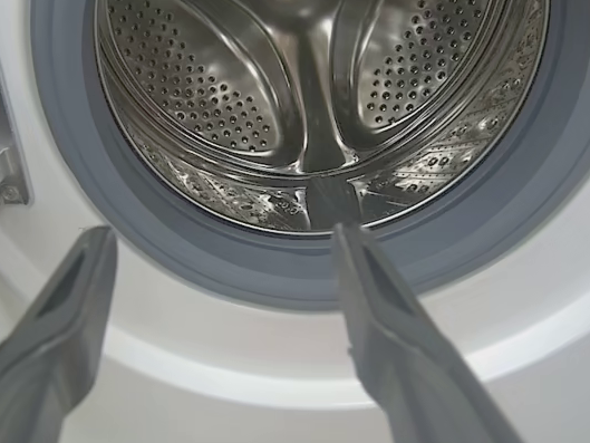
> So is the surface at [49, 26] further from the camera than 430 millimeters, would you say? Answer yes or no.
no
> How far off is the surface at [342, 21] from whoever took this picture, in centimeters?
It's roughly 68.1 centimeters from the lens.
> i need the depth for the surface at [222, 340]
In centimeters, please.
Around 42.9 centimeters.
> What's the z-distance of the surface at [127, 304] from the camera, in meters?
Roughly 0.406 meters.
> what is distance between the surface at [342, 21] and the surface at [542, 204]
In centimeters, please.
About 40.2 centimeters.
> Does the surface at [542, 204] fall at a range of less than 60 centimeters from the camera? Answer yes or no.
yes
